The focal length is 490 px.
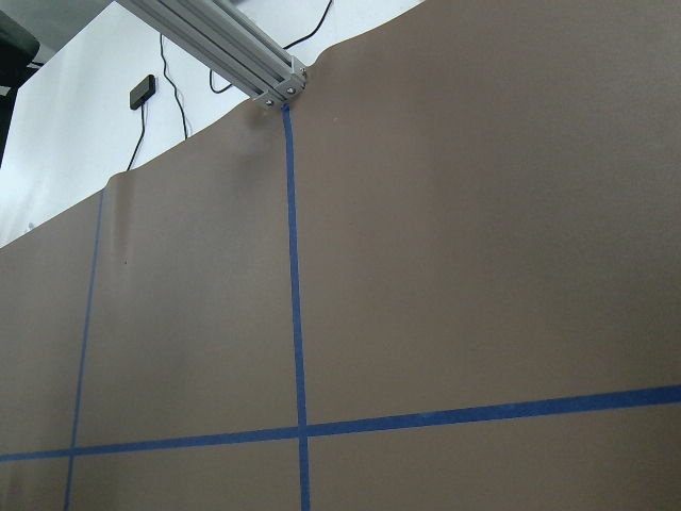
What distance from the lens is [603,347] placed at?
328 mm

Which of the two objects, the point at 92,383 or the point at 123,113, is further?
the point at 123,113

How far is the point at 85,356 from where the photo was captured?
2.293ft

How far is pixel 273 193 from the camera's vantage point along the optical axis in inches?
21.82

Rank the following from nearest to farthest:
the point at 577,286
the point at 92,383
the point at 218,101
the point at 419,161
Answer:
1. the point at 577,286
2. the point at 419,161
3. the point at 92,383
4. the point at 218,101

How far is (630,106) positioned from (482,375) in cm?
22.4

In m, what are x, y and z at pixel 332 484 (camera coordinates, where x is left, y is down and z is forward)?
(0.007, 0.197, 0.418)

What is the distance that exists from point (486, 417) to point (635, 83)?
26.9cm

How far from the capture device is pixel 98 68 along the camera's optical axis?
1208 mm

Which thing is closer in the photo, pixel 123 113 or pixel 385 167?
pixel 385 167

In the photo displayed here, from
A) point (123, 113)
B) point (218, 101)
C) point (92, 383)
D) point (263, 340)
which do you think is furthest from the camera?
point (123, 113)

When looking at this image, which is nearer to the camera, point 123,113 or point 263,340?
point 263,340

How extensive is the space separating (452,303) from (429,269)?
0.121ft

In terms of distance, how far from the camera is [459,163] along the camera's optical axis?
1.403 feet

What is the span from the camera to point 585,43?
388mm

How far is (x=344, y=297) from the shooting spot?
462 mm

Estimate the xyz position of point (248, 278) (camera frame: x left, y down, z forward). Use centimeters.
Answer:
(10.2, 2.7, 54.3)

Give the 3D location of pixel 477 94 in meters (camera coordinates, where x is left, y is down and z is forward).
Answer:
(-0.121, -0.141, 0.434)

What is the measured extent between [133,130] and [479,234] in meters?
0.858

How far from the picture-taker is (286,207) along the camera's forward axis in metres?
0.537

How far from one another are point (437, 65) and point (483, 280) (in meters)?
0.216

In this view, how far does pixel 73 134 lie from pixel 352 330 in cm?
105.4

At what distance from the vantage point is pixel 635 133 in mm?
350
